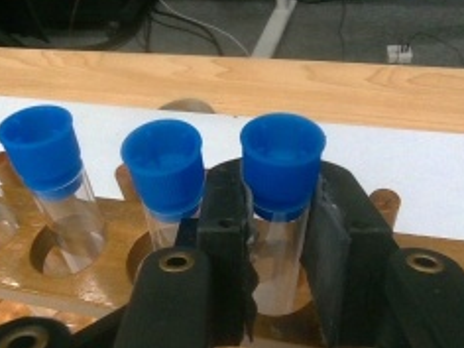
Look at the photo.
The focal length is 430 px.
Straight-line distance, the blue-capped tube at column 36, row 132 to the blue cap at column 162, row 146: 4 centimetres.
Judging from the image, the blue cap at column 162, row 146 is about 2 centimetres long.
